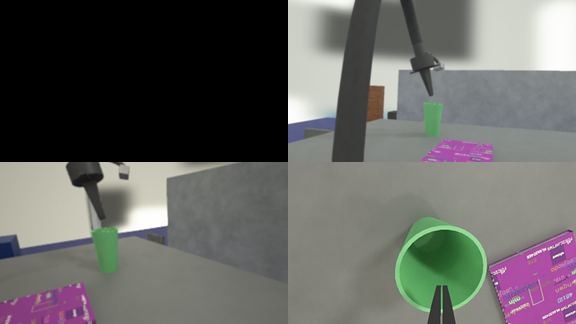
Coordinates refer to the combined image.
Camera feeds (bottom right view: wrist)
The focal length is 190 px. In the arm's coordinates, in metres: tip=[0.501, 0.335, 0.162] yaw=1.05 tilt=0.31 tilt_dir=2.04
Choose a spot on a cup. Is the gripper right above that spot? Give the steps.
Cup: at (440, 264)
Spot straight below the gripper: (424, 238)
Gap right in the picture ≈ 0.014 m
Gap up in the picture ≈ -0.021 m
Picture right, in the arm's axes = (cos(yaw), sin(yaw)) = (cos(1.05), sin(1.05)) = (0.498, 0.867)
Picture up, in the arm's axes = (-sin(yaw), cos(yaw)) = (-0.867, 0.498)
Move = gap right * picture right + gap up * picture up = 0.014 * (0.498, 0.867) + (-0.021) * (-0.867, 0.498) = (0.025, 0.002) m
New position = tip + move = (0.501, 0.335) + (0.025, 0.002) = (0.526, 0.337) m
Length of the move = sqrt(0.025^2 + 0.002^2) = 0.025 m
Lined up (within 0.02 m)? 0.025 >= 0.02, so no
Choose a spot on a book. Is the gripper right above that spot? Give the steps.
Book: at (542, 298)
Spot straight below the gripper: (424, 238)
Gap right in the picture ≈ 0.188 m
Gap up in the picture ≈ -0.107 m
Picture right, in the arm's axes = (cos(yaw), sin(yaw)) = (cos(1.05), sin(1.05)) = (0.498, 0.867)
Picture up, in the arm's axes = (-sin(yaw), cos(yaw)) = (-0.867, 0.498)
Move = gap right * picture right + gap up * picture up = 0.188 * (0.498, 0.867) + (-0.107) * (-0.867, 0.498) = (0.186, 0.110) m
New position = tip + move = (0.501, 0.335) + (0.186, 0.110) = (0.687, 0.445) m
Length of the move = sqrt(0.186^2 + 0.110^2) = 0.216 m
Lined up (within 0.02 m)? 0.216 >= 0.02, so no
